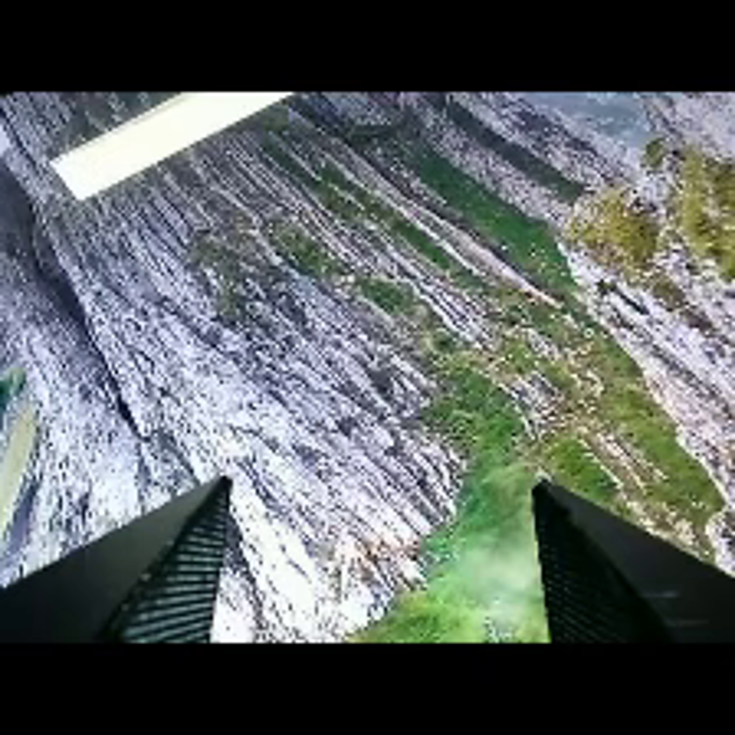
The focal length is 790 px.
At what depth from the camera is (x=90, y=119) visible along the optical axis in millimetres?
694

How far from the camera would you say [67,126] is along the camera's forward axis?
0.690 meters

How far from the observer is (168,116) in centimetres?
69.2

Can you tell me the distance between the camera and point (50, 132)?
26.98 inches
